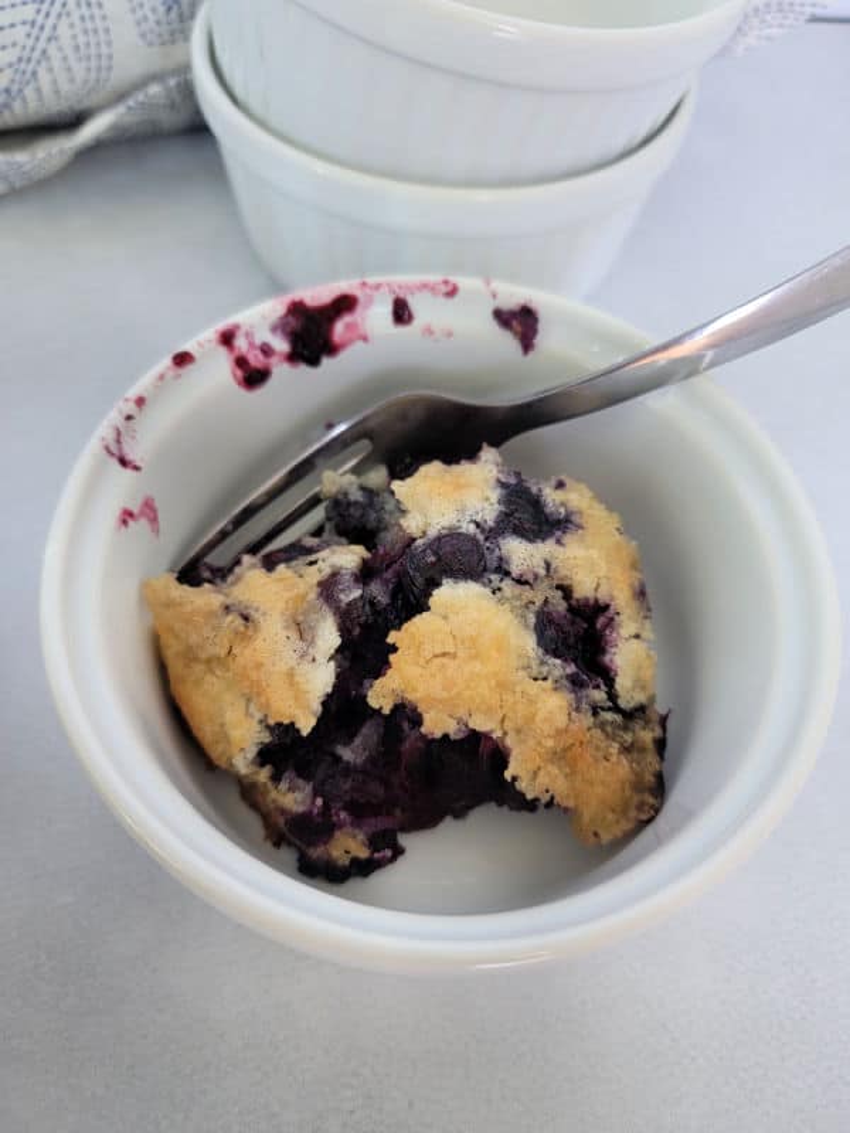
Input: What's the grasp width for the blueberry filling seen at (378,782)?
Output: 0.030 m
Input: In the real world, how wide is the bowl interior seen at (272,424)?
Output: 0.088 m
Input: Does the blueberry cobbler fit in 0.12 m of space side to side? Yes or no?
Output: yes
